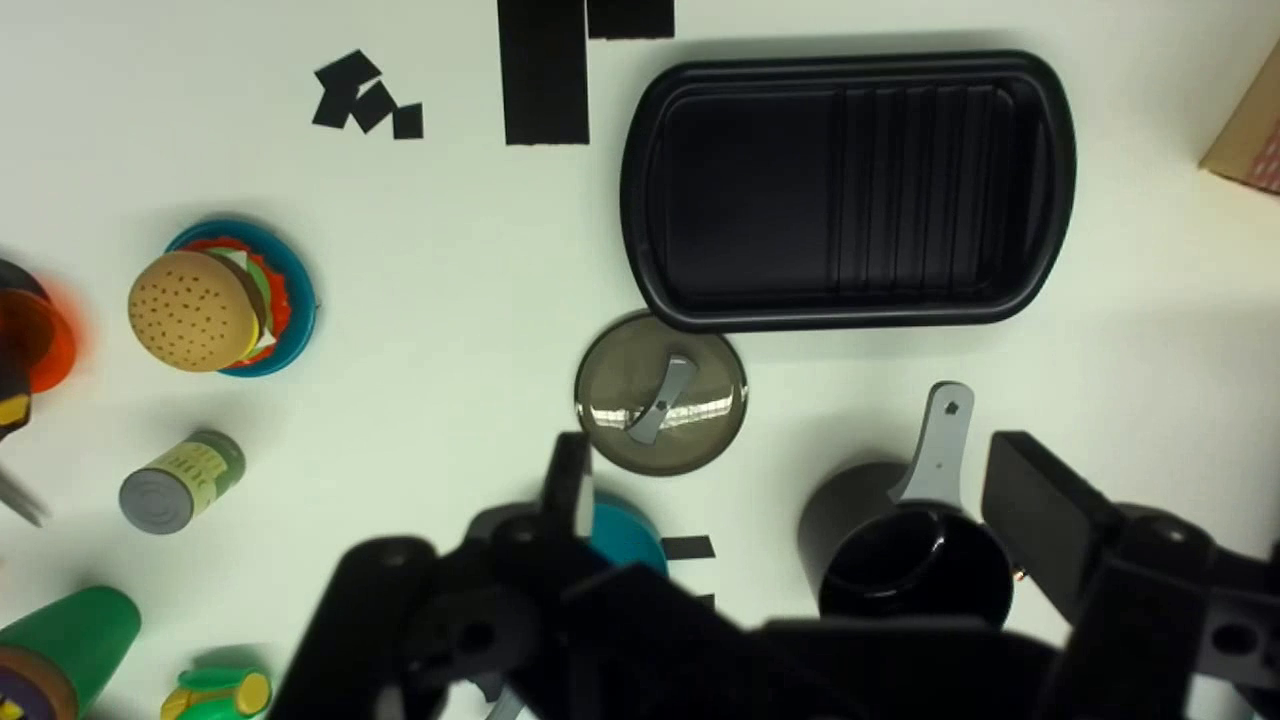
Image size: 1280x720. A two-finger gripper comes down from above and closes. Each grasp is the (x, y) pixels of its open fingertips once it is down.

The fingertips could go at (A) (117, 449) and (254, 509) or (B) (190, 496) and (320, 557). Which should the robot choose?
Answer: A

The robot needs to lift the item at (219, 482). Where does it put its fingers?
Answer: [[148, 440], [222, 516]]

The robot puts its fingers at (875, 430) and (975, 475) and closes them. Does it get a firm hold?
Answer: Yes

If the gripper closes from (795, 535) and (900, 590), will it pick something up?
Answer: No

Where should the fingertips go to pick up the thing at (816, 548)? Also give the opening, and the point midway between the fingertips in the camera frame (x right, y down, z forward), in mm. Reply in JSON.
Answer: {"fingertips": [[855, 458], [965, 520]], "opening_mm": 83, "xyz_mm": [164, 78, 449]}

